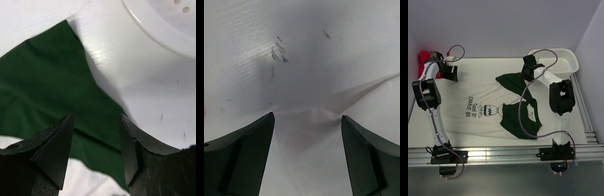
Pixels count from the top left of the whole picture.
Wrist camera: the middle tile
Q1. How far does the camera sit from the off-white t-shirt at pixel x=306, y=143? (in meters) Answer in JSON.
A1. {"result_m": 0.191}

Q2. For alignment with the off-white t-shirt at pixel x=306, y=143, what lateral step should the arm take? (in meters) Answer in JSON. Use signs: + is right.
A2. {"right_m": -0.003}

